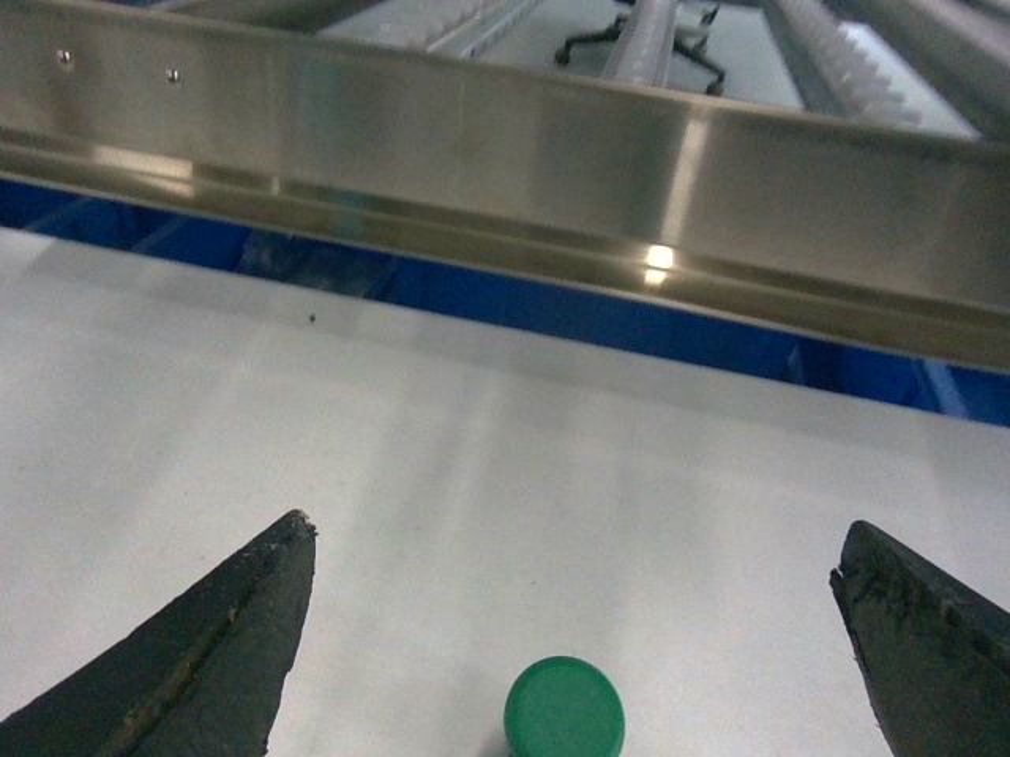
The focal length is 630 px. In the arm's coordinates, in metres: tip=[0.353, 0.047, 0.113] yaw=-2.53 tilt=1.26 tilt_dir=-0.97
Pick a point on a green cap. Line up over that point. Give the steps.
Green cap: pixel (564, 707)
Where the gripper would land: (528, 727)
Error right in the image: about 0.010 m
Error up in the image: about 0.006 m
Image right, in the arm's axes = (cos(yaw), sin(yaw)) = (cos(-2.53), sin(-2.53)) = (-0.819, -0.574)
Image up, in the arm's axes = (-sin(yaw), cos(yaw)) = (0.574, -0.819)
Move = error right * image right + error up * image up = 0.010 * (-0.819, -0.574) + 0.006 * (0.574, -0.819) = (-0.005, -0.011) m
Target = tip + move = (0.353, 0.047) + (-0.005, -0.011) = (0.348, 0.036) m
Length of the move = sqrt((-0.005)^2 + (-0.011)^2) = 0.012 m
Already lined up (within 0.02 m)? 0.012 < 0.02, so yes
